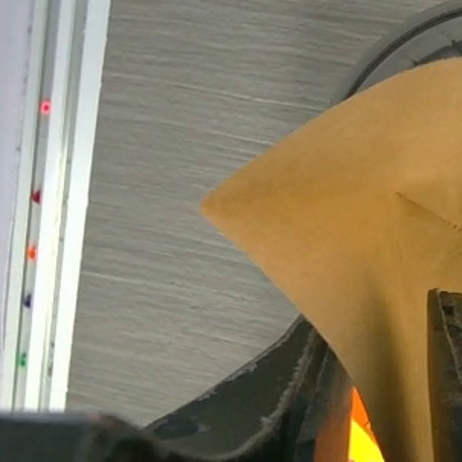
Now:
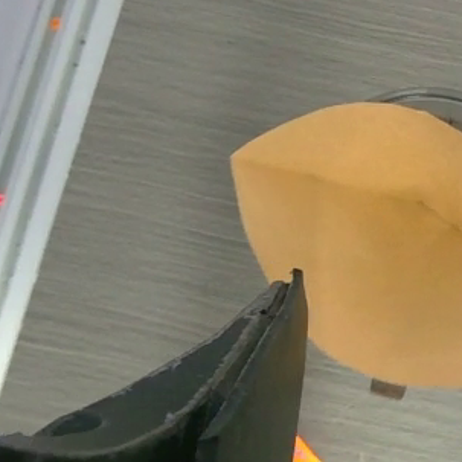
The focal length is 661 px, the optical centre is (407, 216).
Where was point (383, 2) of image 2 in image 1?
out of view
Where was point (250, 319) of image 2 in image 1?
on the gripper
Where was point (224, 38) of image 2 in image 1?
out of view
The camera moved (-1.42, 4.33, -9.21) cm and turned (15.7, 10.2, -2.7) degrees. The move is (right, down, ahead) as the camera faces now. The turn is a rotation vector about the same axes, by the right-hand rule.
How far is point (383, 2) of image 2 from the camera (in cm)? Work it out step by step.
Match in image 1: out of view, so can't triangulate
Estimated depth ≈ 49.5 cm
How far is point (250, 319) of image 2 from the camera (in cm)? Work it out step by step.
Match in image 1: it moves with the camera, so can't triangulate
Estimated depth ≈ 11.6 cm
